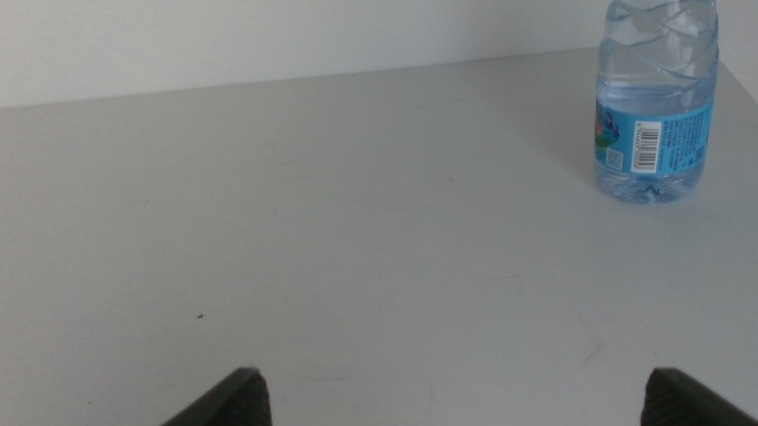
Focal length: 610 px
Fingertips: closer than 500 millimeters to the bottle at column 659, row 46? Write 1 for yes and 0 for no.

1

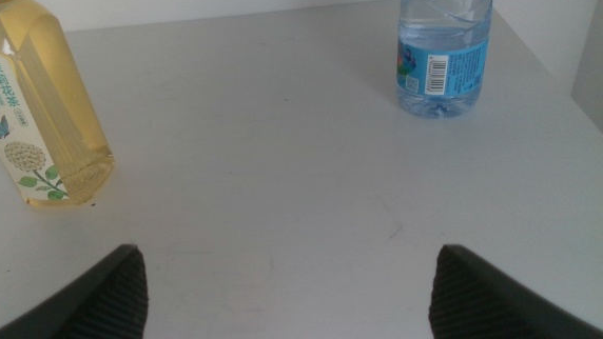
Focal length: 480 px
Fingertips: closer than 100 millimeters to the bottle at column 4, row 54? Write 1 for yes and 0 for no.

0

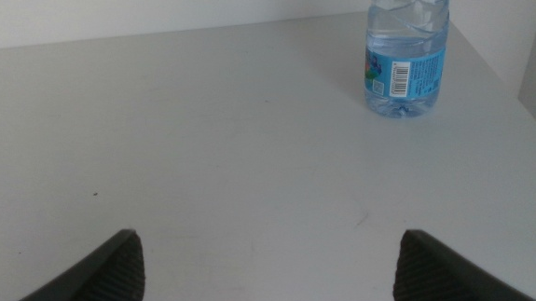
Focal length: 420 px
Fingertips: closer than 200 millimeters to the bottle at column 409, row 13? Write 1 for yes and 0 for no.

0

